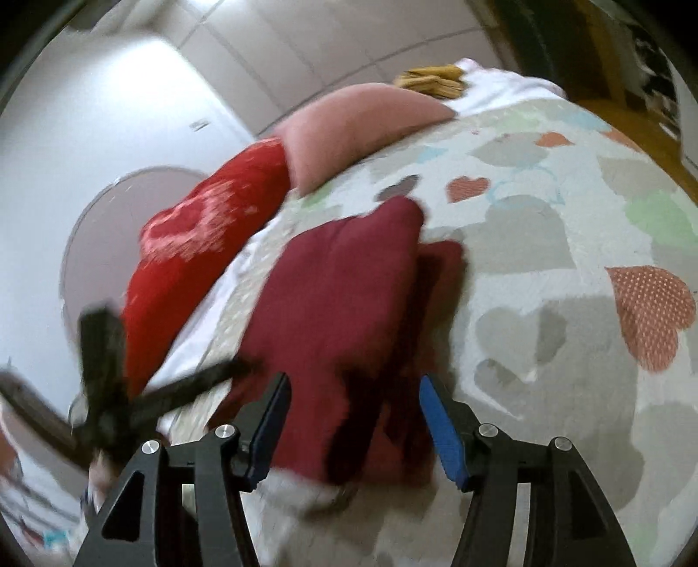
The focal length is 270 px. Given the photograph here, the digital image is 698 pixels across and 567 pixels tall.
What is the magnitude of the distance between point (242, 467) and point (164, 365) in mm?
584

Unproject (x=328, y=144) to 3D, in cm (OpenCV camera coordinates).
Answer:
(-4.7, -34.9, 49.1)

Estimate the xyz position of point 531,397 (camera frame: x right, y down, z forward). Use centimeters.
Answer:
(11.7, 5.7, 13.9)

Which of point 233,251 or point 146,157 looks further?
point 146,157

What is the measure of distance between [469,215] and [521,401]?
0.681 feet

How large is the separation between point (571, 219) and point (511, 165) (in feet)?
0.441

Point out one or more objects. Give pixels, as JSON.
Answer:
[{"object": "maroon garment", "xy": [340, 305]}]

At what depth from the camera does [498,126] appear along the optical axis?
1.142 feet

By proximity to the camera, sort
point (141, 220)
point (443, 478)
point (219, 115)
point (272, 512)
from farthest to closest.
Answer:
point (219, 115), point (141, 220), point (272, 512), point (443, 478)

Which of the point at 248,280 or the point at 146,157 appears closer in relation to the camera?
the point at 248,280

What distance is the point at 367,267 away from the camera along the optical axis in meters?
0.193

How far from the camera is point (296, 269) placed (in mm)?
258

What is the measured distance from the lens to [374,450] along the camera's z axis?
168 millimetres

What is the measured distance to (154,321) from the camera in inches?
19.14

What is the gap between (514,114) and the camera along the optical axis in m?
0.347

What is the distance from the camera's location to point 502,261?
21.2 centimetres

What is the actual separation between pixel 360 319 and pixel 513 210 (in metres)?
0.208

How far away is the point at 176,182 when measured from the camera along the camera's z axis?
1341mm
